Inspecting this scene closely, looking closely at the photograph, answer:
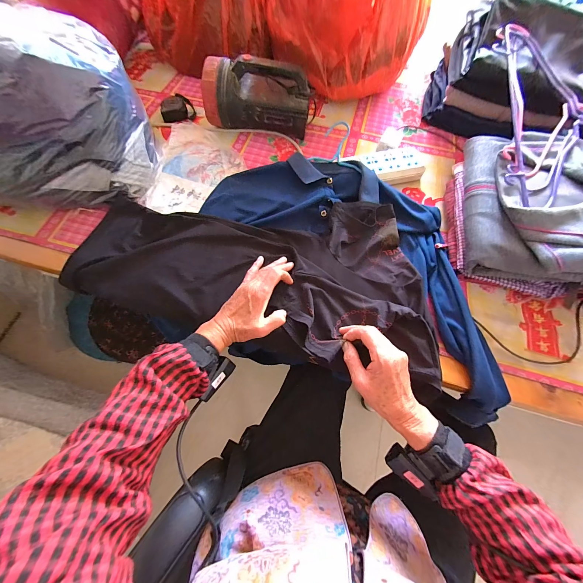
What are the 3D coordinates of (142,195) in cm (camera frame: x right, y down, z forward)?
(-30.9, -19.9, 54.4)

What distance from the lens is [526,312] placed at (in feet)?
1.520

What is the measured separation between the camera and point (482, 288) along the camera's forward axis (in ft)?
1.588

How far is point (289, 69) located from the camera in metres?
0.536

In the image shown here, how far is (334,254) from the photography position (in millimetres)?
493

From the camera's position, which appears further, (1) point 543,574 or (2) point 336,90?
(2) point 336,90

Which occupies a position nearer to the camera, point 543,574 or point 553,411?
point 543,574

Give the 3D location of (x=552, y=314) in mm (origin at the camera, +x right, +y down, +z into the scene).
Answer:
(457, 41, 460)

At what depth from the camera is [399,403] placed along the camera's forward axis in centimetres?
34.4

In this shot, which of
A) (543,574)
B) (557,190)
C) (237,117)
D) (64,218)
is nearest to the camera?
(543,574)

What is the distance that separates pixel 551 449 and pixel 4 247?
5.846ft

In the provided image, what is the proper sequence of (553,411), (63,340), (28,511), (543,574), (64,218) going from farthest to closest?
(63,340) → (64,218) → (553,411) → (543,574) → (28,511)

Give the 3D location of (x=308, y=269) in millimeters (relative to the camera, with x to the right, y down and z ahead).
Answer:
(31, -40, 469)

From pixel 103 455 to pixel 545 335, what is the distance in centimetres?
63.9

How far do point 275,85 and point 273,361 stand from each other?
2.045 feet

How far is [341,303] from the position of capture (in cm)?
44.7

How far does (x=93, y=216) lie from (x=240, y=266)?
1.047 ft

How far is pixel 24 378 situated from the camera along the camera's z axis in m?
0.733

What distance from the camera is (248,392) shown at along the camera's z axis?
1044 millimetres

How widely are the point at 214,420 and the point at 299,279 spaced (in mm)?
717

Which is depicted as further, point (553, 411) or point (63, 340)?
point (63, 340)

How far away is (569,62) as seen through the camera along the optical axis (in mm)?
550

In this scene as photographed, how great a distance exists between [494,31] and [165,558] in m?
1.125
